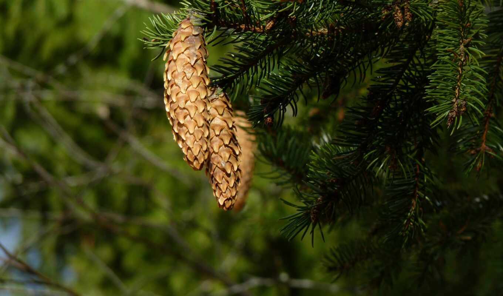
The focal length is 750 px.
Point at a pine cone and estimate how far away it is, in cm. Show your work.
Location: (188, 91)
Edge pixels: (184, 20), (194, 168)
Apparent size = √((194 - 184)² + (168 - 20)²) = 148 px
Physical size ≈ 12.0 cm
Distance from the camera = focal length · physical size / apparent size = 750 · 12.0 / 148 = 60.8 cm
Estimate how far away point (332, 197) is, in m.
0.619
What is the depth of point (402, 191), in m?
0.648
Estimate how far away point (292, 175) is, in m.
0.760
